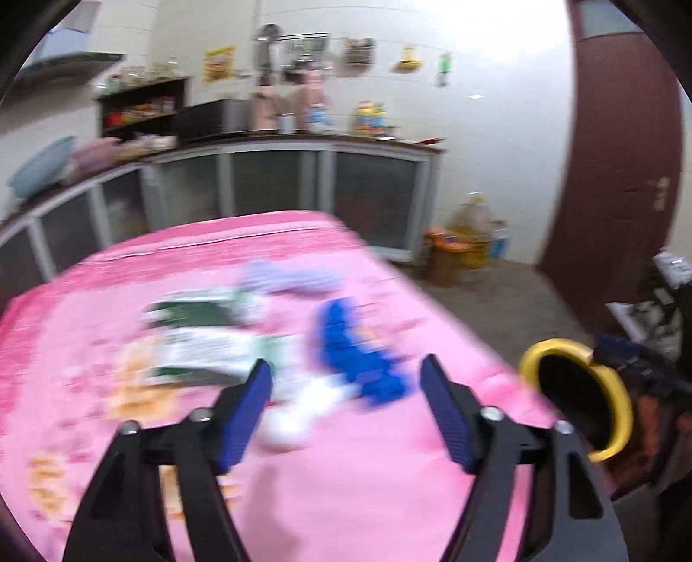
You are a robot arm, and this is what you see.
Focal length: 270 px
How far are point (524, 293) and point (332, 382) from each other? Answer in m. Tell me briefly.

The distance from point (524, 293) to point (332, 382) is 1.72 m.

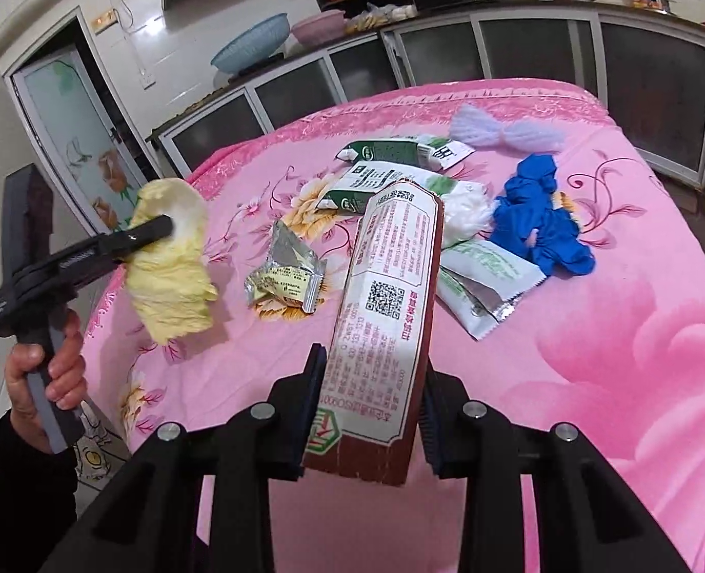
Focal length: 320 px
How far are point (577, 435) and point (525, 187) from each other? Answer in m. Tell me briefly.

The distance from point (577, 435) to point (525, 187) is 0.24 m.

